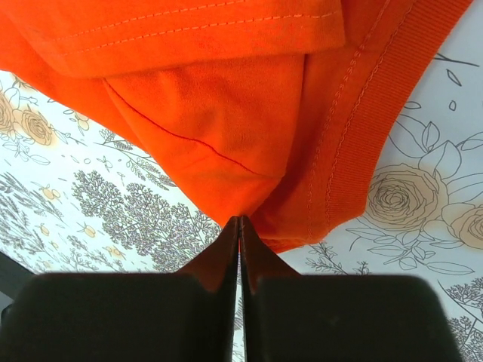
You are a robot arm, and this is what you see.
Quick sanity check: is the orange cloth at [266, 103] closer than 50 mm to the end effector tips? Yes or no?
No
